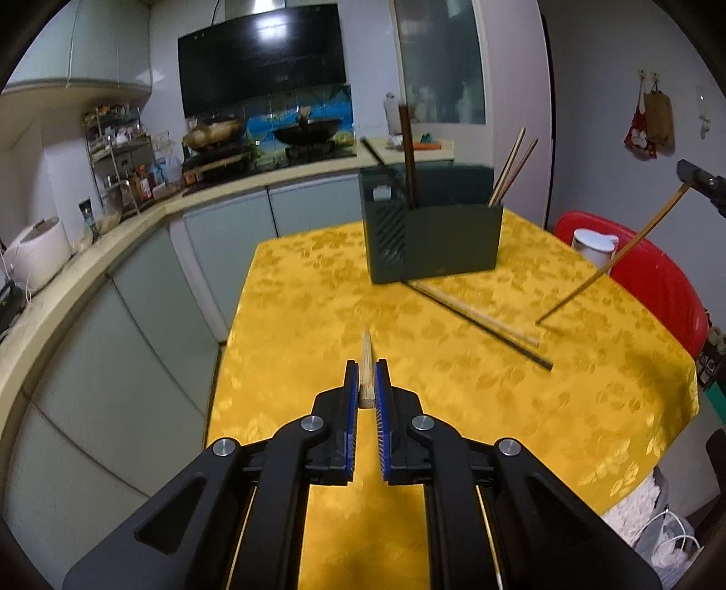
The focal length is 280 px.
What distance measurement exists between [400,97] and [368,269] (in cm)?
141.0

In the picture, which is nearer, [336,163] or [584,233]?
[584,233]

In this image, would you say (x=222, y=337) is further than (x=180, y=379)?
Yes

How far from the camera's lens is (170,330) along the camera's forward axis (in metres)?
0.836

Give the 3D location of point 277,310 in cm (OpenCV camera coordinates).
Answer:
(-12.5, 1.3, 39.7)

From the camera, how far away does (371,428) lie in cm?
23.4

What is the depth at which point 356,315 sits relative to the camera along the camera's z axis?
14.56 inches

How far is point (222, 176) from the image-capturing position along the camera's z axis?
1020mm

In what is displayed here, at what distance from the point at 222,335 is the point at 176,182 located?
801mm

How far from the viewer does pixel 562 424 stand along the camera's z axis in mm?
198

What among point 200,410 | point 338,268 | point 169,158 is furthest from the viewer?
point 169,158

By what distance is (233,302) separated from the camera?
3.836ft

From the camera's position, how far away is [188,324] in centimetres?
99.1

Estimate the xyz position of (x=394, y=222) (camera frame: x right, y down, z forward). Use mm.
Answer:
(43, -106, 365)

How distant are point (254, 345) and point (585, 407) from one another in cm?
39.4

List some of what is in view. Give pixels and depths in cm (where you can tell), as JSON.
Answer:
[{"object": "red chair", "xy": [658, 282]}, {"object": "yellow floral tabletop", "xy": [454, 409], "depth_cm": 23.9}, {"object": "pale bamboo chopstick", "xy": [366, 363]}, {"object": "dark green utensil holder", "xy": [431, 227], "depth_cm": 37.3}, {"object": "white jug", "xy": [595, 248], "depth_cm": 52.5}]

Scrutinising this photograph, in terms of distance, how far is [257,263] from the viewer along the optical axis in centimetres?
53.4

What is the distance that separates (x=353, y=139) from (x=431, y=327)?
140.8 centimetres
